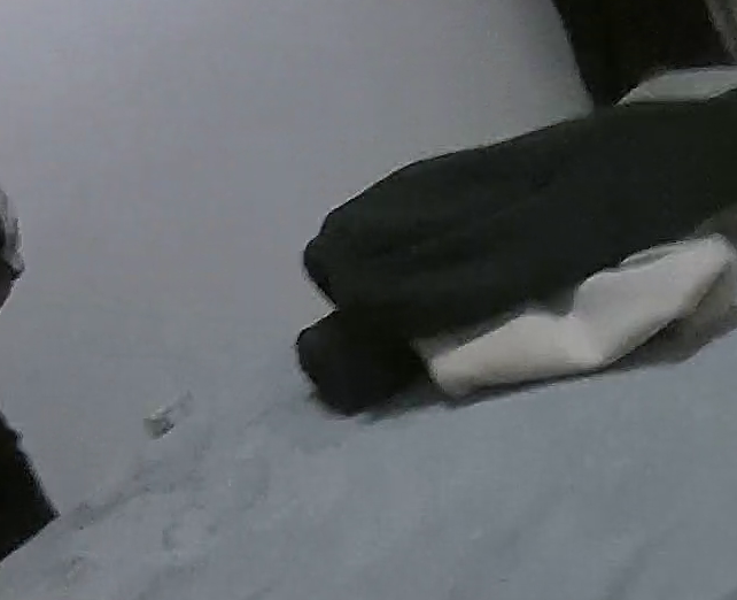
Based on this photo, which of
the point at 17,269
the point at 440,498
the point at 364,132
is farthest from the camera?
the point at 364,132

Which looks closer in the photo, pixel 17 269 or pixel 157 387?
pixel 17 269

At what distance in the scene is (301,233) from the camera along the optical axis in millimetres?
1665

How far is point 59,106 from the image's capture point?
4.649 ft

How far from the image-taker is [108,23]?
1477 millimetres

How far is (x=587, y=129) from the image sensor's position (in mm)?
673

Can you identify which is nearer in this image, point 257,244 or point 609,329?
point 609,329

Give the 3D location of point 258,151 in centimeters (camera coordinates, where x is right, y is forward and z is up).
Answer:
(-20.9, 162.8, 28.9)

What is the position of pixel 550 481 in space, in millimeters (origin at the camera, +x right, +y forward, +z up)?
(104, 476, -102)

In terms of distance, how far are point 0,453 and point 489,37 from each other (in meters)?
1.55

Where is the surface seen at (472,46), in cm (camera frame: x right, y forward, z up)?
(23.6, 195.8, 60.3)

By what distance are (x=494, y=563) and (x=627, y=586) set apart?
84 millimetres

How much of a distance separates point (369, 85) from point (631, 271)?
1288mm

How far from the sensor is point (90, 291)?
1427 millimetres

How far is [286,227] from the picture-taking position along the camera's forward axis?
1.65m

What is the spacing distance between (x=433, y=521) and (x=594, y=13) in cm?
186.0

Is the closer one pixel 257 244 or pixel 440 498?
pixel 440 498

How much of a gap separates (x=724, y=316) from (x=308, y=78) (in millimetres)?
1279

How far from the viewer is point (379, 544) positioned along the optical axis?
49.9cm

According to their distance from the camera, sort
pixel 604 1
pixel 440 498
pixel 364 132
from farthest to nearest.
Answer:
pixel 604 1 → pixel 364 132 → pixel 440 498

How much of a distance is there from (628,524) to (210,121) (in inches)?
52.19

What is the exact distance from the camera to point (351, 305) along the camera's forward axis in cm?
64.3

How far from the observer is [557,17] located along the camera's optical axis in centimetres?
212.8
